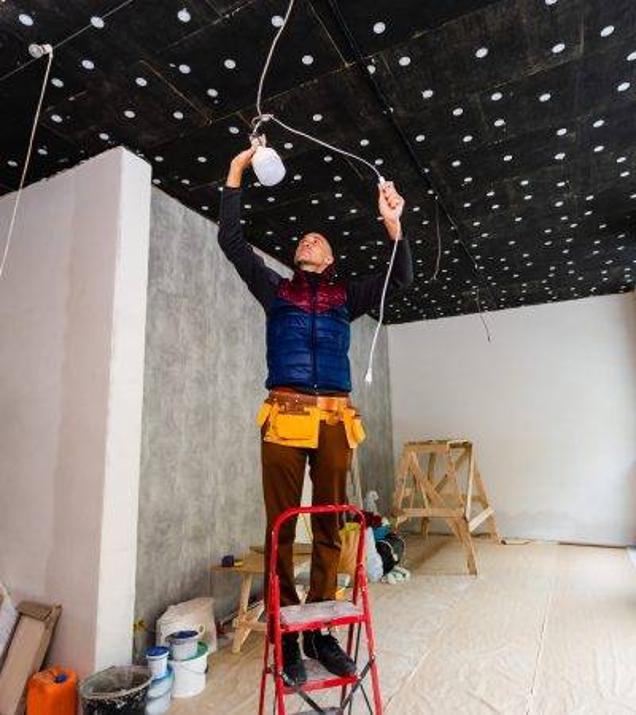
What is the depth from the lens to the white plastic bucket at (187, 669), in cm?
249.2
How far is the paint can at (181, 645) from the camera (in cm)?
256.4
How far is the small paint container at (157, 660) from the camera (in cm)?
243.0
